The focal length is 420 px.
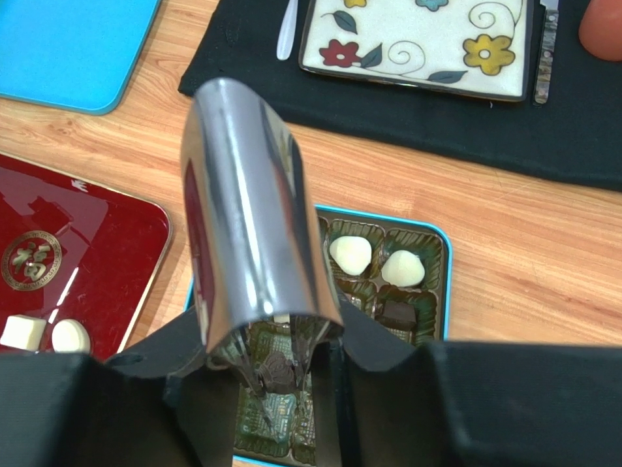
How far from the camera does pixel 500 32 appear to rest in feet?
1.385

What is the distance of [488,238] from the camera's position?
1.235 ft

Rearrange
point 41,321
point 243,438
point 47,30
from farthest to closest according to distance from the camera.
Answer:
point 47,30 → point 41,321 → point 243,438

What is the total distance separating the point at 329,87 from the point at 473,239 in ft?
0.626

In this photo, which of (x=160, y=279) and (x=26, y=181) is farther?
(x=26, y=181)

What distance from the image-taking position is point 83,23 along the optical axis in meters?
0.432

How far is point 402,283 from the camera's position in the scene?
0.336 m

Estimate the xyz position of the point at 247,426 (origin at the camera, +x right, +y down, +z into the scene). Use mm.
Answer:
(-43, 131, 282)

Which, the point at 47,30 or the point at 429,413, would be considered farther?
the point at 47,30

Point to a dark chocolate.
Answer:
[279, 369]

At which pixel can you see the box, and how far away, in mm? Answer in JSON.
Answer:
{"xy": [440, 255], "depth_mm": 317}

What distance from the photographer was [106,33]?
0.429 metres

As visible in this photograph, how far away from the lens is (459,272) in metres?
0.366

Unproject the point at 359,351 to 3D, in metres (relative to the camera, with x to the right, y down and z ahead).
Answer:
(0.009, 0.021, 0.078)

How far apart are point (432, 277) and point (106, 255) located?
272 mm

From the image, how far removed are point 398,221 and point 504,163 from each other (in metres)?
0.139

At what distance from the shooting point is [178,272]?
0.355 meters

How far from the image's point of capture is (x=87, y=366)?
0.035m

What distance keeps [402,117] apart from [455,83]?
5.8cm
